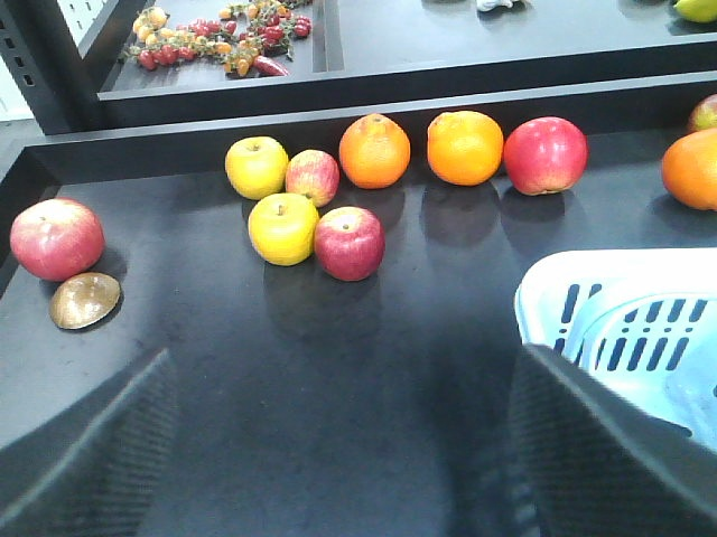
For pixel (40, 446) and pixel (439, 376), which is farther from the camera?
pixel (439, 376)
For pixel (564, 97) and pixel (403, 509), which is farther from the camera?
pixel (564, 97)
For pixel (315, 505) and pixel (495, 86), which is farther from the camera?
pixel (495, 86)
